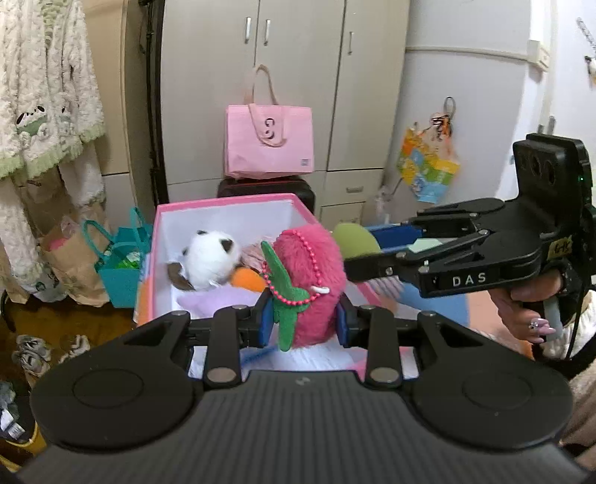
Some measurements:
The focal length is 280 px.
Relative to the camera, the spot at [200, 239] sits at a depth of 363 mm.
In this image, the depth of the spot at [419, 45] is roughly 1009 mm.
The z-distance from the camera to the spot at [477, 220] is 192 mm.
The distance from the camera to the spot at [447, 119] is 922 mm.
